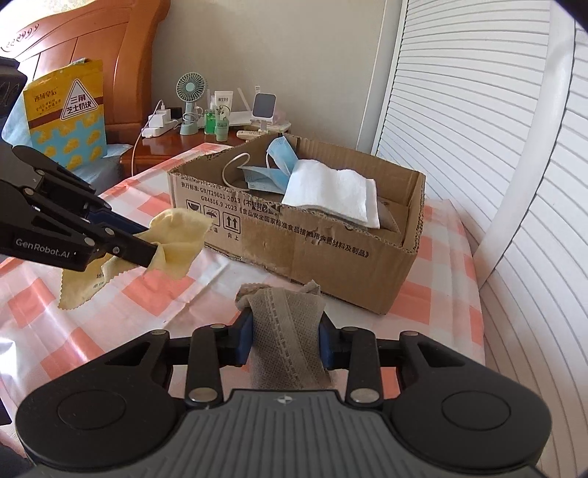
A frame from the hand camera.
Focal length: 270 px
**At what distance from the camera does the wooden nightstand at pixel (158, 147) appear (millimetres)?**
Estimated at 706 mm.

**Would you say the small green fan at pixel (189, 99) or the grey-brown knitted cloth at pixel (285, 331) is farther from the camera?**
The small green fan is deeper.

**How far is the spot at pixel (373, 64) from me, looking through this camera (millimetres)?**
Looks like 811 mm.

